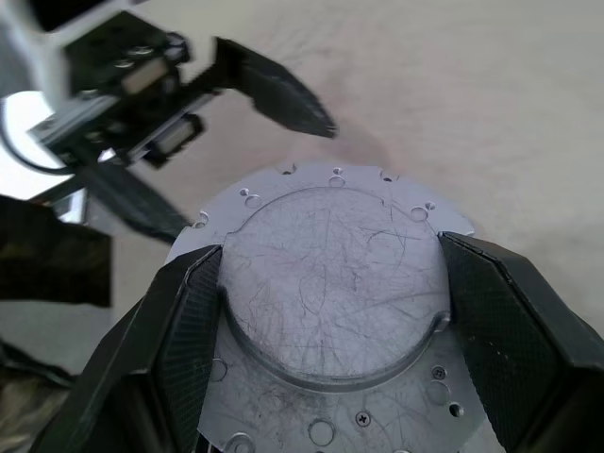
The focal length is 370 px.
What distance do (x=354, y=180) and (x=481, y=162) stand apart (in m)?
0.107

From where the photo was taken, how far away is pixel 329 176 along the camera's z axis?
0.389 feet

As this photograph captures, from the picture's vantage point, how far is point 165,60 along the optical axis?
0.501 ft

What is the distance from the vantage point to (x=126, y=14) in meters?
0.155

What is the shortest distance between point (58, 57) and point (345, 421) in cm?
16.4

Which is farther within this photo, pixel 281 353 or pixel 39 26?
pixel 39 26

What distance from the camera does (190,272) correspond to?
3.20 inches

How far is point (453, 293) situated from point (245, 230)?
0.058m

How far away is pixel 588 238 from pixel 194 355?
0.524 feet

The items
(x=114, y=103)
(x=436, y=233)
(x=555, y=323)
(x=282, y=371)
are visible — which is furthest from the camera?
(x=114, y=103)

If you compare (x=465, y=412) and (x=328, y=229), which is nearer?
(x=465, y=412)

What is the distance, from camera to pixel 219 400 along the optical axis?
0.083 metres

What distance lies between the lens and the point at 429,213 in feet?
0.358

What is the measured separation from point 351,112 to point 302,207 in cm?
15.7

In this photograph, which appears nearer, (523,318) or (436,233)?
(523,318)

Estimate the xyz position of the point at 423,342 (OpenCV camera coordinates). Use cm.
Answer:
(2.9, 2.6, 8.5)

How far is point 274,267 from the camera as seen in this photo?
0.098 meters

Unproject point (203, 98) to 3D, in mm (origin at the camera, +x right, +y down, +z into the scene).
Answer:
(-45, -63, 181)

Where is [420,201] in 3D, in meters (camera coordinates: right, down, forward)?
(0.037, -0.008, 0.112)

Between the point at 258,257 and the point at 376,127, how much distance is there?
0.159 metres

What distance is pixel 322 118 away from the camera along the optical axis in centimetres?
15.3

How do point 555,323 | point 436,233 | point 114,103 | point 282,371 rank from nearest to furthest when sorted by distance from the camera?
point 555,323, point 282,371, point 436,233, point 114,103

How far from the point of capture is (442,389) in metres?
0.082
